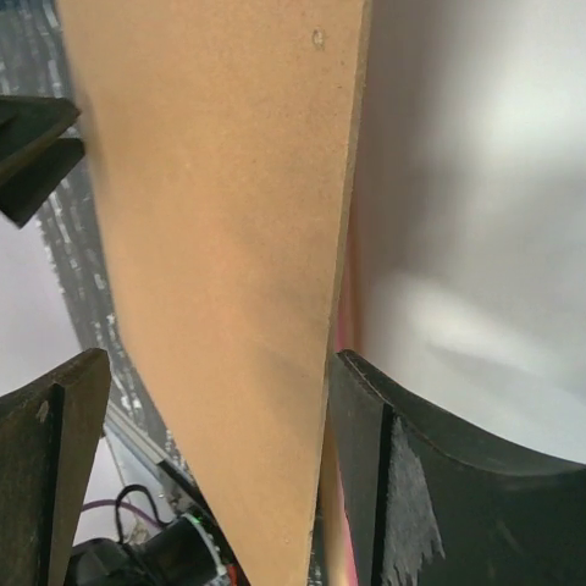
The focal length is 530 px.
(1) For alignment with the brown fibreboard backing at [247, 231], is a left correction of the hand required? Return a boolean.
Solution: false
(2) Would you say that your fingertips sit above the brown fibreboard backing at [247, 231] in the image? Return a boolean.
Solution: false
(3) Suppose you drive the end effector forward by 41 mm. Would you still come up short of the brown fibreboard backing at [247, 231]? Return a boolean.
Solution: true
